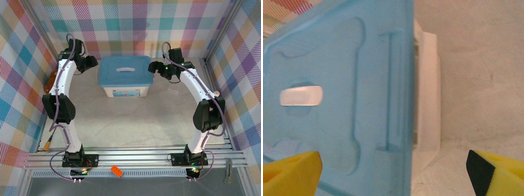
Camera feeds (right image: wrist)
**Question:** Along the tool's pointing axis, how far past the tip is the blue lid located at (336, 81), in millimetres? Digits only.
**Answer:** 96

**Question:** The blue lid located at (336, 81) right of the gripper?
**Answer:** Nope.

